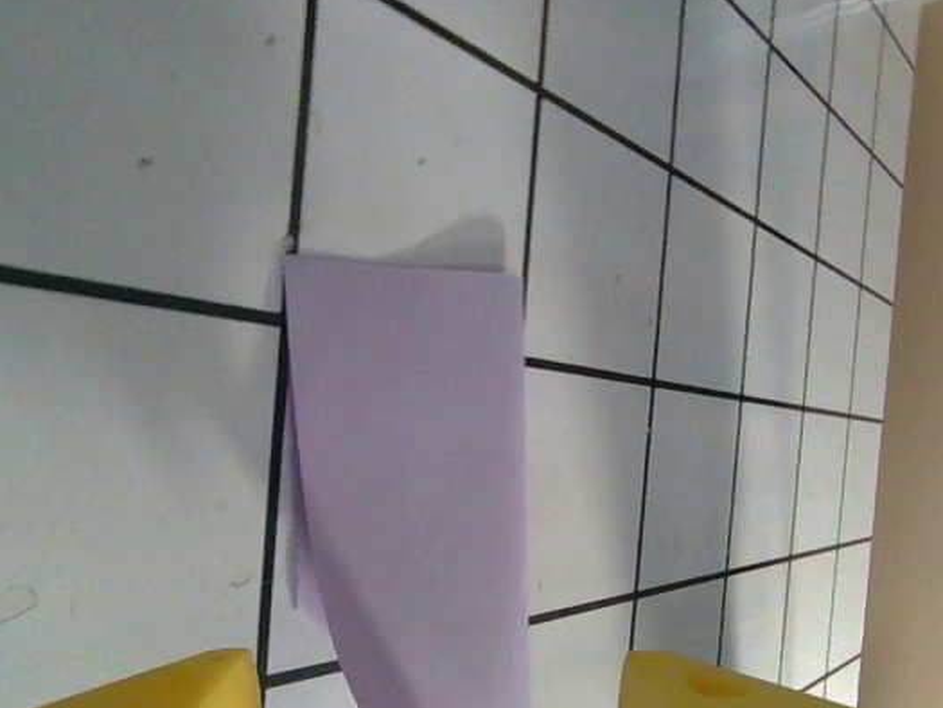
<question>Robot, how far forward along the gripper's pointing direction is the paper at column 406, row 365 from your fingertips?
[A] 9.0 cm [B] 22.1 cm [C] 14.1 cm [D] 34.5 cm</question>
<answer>C</answer>
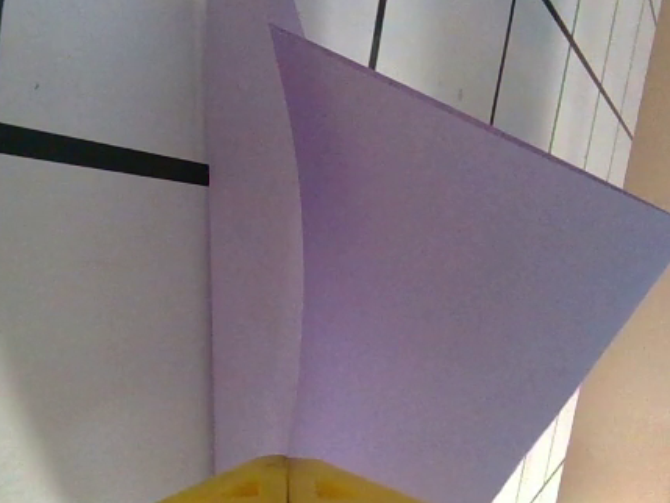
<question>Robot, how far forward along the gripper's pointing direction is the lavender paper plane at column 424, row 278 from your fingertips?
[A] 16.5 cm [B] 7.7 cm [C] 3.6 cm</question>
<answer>C</answer>
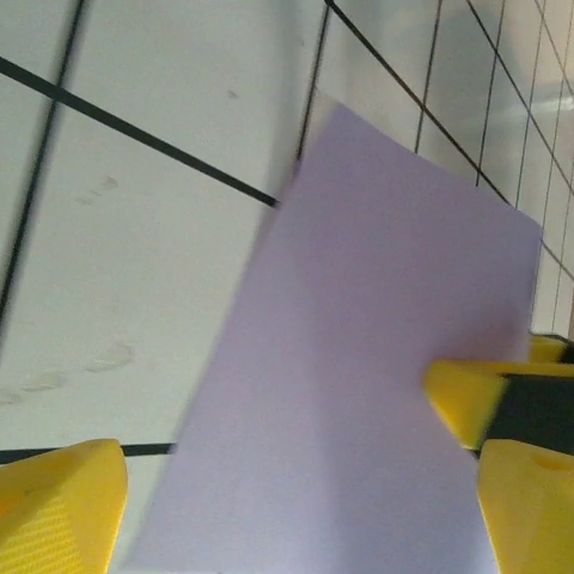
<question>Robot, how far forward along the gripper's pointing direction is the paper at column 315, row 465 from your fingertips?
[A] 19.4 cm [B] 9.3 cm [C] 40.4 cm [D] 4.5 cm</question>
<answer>B</answer>
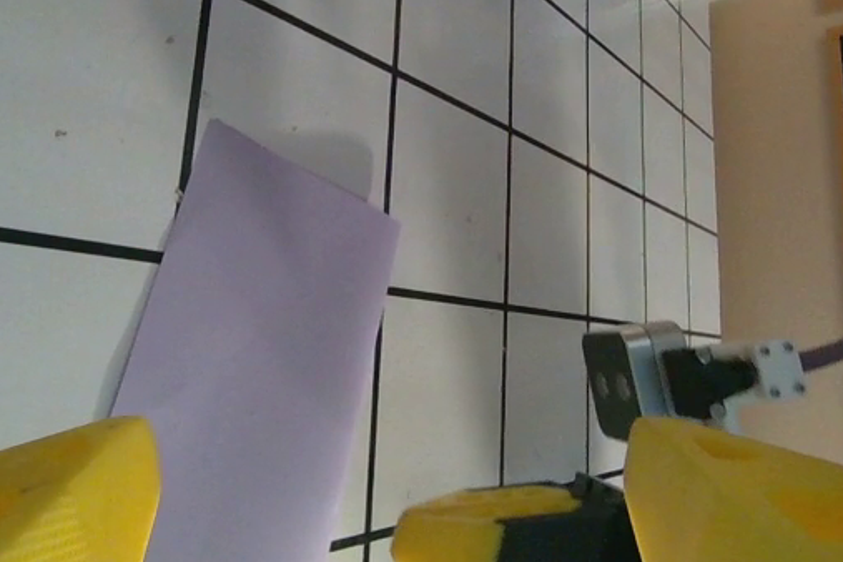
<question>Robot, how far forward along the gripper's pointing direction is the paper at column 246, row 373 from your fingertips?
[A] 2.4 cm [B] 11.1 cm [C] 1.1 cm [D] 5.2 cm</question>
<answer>B</answer>
